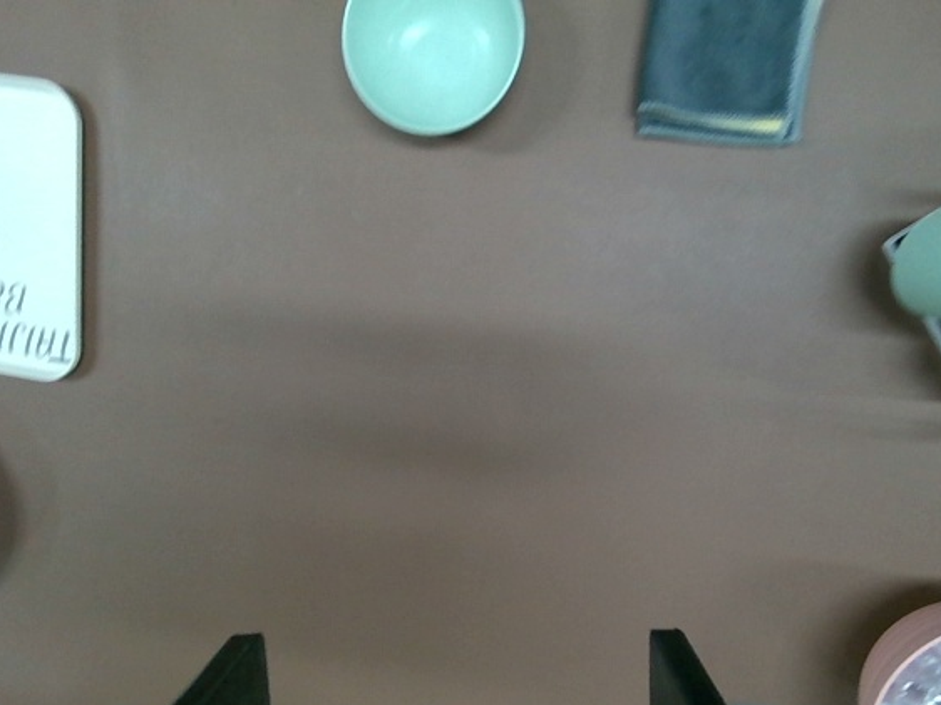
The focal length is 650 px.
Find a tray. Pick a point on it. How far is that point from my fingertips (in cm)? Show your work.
Where the fingertips would meet: at (460, 640), depth ≈ 16.4 cm
Tray: at (14, 220), depth ≈ 59.5 cm
Ahead = object depth − fingertip depth = 59.5 − 16.4 = 43.1 cm
Right of the fingertips ≈ -44.2 cm
Down from the fingertips ≈ -23.1 cm
Straight-line distance = √(ahead² + right² + down²) = √(43.1² + (-44.2)² + (-23.1)²) = 65.9 cm
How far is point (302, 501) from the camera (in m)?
0.611
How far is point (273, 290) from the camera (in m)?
0.578
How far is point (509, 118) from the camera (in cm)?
52.5
